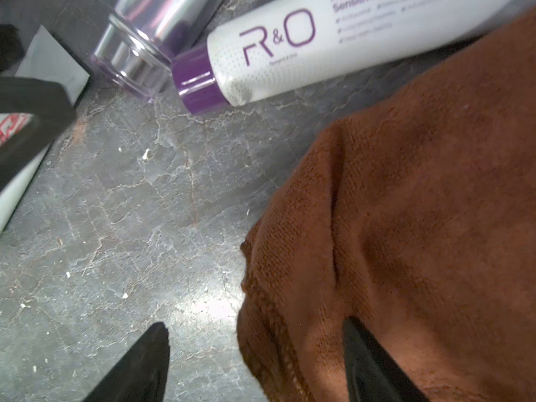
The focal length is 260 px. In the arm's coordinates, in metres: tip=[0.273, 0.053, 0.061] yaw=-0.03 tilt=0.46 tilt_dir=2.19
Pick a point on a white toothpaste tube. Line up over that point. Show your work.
White toothpaste tube: at (340, 26)
Going straight down, the gripper lands at: (281, 286)
Offset right in the picture ≈ 0.027 m
Offset up in the picture ≈ 0.114 m
Picture right, in the arm's axes = (cos(yaw), sin(yaw)) = (cos(-0.03), sin(-0.03)) = (1.000, -0.030)
Picture up, in the arm's axes = (-sin(yaw), cos(yaw)) = (0.030, 1.000)
Move = offset right × picture right + offset up × picture up = 0.027 × (1.000, -0.030) + 0.114 × (0.030, 1.000) = (0.030, 0.113) m
Target = tip + move = (0.273, 0.053) + (0.030, 0.113) = (0.303, 0.166) m
Distance to move = √(0.030² + 0.113²) = 0.117 m
Lined up before the move (within 0.02 m)? 0.117 ≥ 0.02, so no
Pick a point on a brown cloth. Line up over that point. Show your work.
Brown cloth: at (441, 224)
Going straight down, the gripper lands at: (281, 286)
Offset right in the picture ≈ 0.067 m
Offset up in the picture ≈ 0.043 m
Picture right, in the arm's axes = (cos(yaw), sin(yaw)) = (cos(-0.03), sin(-0.03)) = (1.000, -0.030)
Picture up, in the arm's axes = (-sin(yaw), cos(yaw)) = (0.030, 1.000)
Move = offset right × picture right + offset up × picture up = 0.067 × (1.000, -0.030) + 0.043 × (0.030, 1.000) = (0.068, 0.041) m
Target = tip + move = (0.273, 0.053) + (0.068, 0.041) = (0.341, 0.094) m
Distance to move = √(0.068² + 0.041²) = 0.079 m
Lined up before the move (within 0.02 m)? 0.079 ≥ 0.02, so no
